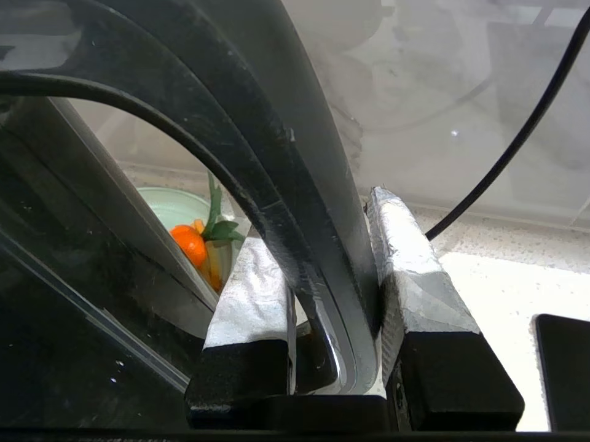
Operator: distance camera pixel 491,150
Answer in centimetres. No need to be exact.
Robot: 32
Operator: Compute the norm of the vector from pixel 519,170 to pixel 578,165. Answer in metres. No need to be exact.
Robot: 0.04
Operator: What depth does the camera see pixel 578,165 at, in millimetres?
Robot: 315
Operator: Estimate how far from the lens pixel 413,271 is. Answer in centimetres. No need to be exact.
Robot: 9
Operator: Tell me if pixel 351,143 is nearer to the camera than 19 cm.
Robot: no
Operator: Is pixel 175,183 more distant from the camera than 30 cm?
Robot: yes
